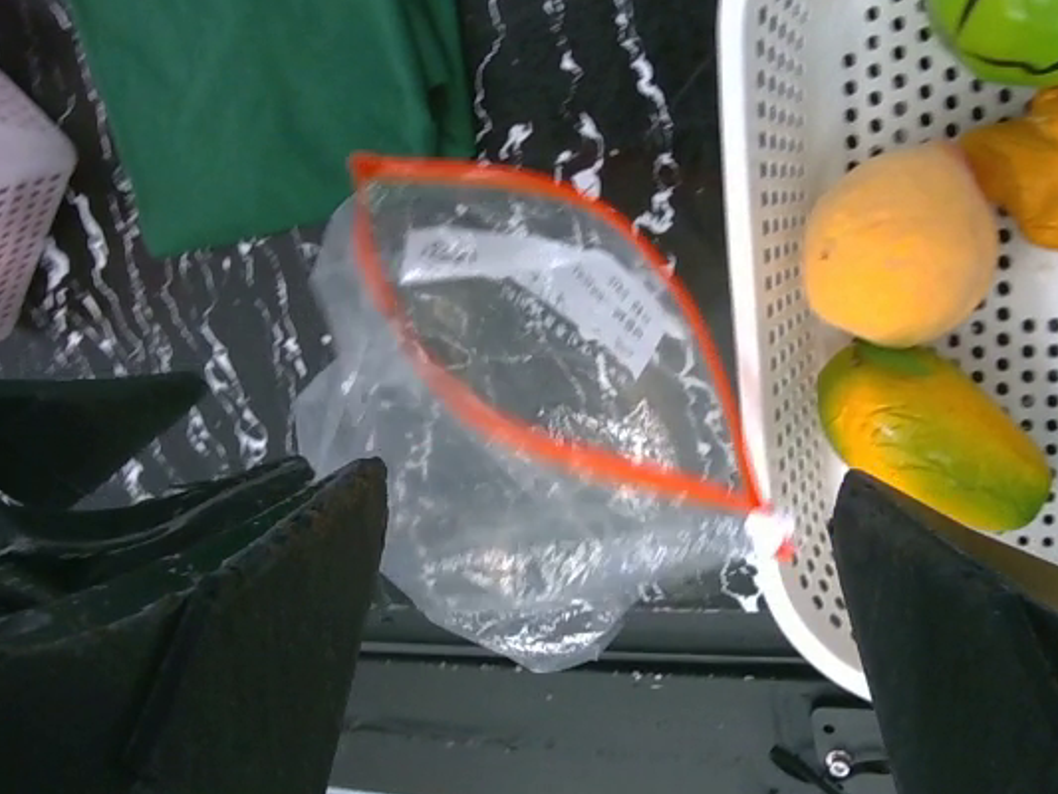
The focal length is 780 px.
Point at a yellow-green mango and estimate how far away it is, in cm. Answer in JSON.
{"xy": [935, 431], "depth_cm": 32.1}
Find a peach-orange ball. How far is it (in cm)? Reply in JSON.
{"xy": [898, 243], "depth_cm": 29.4}
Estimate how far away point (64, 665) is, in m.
0.06
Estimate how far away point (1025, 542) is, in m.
0.38
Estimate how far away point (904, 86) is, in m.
0.35
